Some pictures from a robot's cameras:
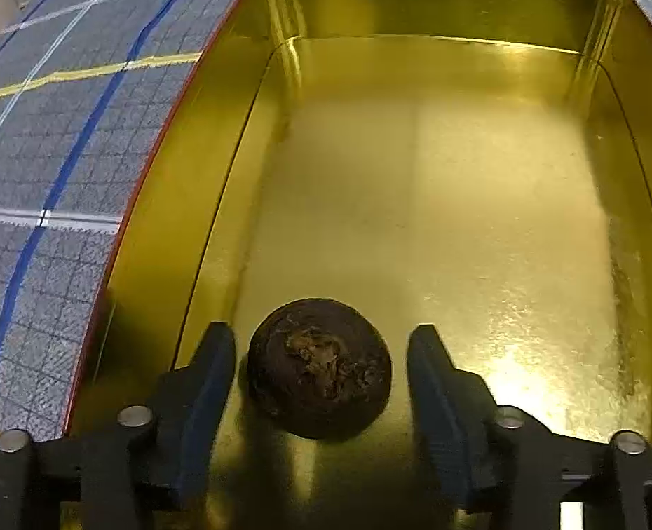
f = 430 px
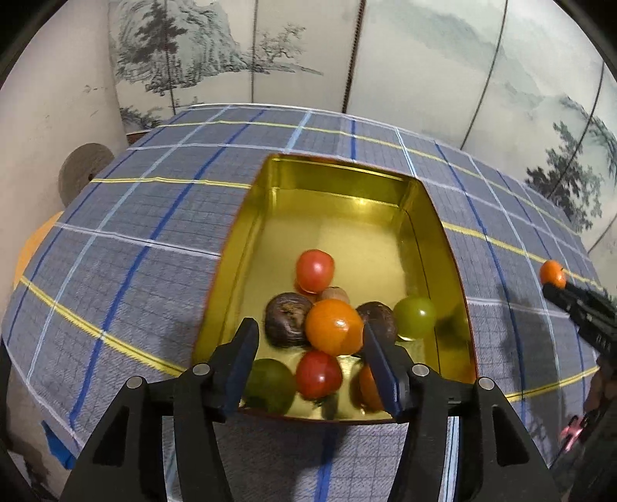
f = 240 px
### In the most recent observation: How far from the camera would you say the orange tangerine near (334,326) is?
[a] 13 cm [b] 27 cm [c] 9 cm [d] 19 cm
[a] 13 cm

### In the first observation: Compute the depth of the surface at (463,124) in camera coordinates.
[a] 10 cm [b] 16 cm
[b] 16 cm

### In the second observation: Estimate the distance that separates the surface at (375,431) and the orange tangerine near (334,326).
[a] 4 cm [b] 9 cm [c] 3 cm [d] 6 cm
[b] 9 cm

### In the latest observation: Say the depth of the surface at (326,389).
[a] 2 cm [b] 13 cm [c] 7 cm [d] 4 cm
[b] 13 cm

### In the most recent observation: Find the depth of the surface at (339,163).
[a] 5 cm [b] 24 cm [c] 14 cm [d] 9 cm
[b] 24 cm

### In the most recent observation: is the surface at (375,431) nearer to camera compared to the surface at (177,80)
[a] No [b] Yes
[b] Yes

